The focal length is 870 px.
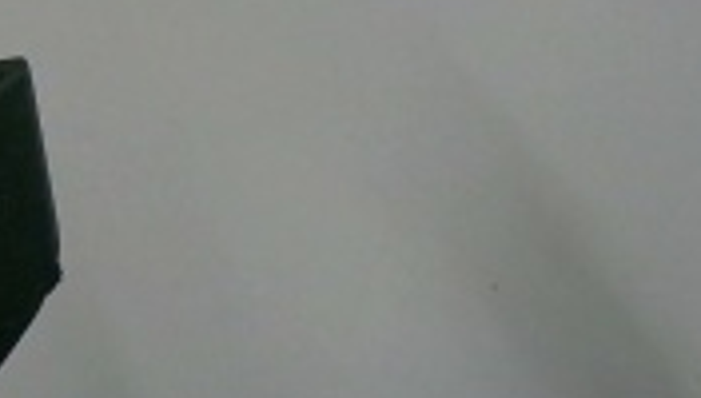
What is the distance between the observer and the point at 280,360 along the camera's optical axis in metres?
0.174

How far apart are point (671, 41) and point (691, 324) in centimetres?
6.3

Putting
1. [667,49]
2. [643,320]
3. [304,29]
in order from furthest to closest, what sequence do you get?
[304,29]
[667,49]
[643,320]

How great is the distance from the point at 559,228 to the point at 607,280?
14mm

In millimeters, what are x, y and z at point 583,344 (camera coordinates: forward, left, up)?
(164, -44, -27)

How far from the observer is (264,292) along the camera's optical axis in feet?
0.593

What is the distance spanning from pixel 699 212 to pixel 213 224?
0.329 feet

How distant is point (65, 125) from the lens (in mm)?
207

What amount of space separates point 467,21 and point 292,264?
6.8 centimetres

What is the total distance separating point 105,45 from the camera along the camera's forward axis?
214 mm

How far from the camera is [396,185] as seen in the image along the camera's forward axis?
184 mm

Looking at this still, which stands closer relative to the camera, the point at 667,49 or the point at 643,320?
the point at 643,320

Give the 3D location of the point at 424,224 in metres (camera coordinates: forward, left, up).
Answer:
(0.179, -0.015, -0.005)

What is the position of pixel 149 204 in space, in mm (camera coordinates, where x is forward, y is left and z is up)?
(194, 43, -1)

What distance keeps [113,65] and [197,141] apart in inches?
1.28

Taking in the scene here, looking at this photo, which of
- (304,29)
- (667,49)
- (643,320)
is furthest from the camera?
(304,29)

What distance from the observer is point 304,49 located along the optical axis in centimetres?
20.2

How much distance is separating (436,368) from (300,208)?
4.4cm

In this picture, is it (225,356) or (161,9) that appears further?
(161,9)

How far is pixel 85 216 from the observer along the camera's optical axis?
0.196 metres

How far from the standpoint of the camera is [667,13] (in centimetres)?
18.8

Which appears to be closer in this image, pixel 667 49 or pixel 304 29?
pixel 667 49

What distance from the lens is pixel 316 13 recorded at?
0.676 ft
